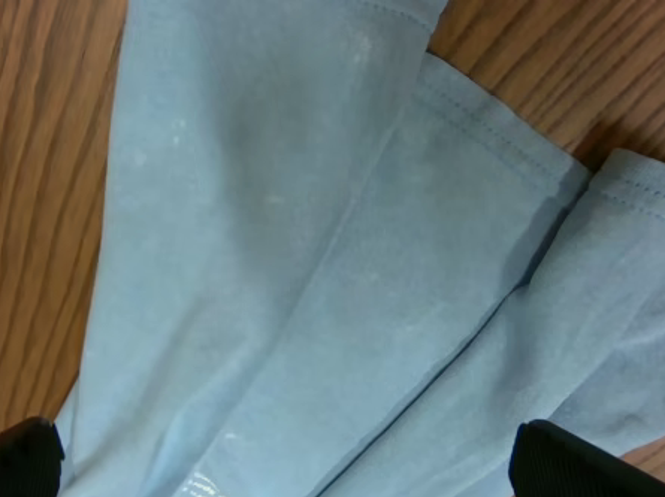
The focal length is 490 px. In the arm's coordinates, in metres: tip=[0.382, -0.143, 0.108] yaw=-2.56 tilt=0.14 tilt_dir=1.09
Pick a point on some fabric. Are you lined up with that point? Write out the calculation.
Fabric: at (351, 315)
Going straight down, the gripper lands at: (321, 221)
Offset right in the image ≈ 0.015 m
Offset up in the image ≈ -0.043 m
Image right, in the arm's axes = (cos(yaw), sin(yaw)) = (cos(-2.56), sin(-2.56)) = (-0.836, -0.549)
Image up, in the arm's axes = (-sin(yaw), cos(yaw)) = (0.549, -0.836)
Move = offset right × image right + offset up × image up = 0.015 × (-0.836, -0.549) + (-0.043) × (0.549, -0.836) = (-0.036, 0.028) m
Target = tip + move = (0.382, -0.143) + (-0.036, 0.028) = (0.346, -0.115) m
Length of the move = √((-0.036)² + 0.028²) = 0.046 m
Lined up (within 0.02 m)? 0.046 ≥ 0.02, so no
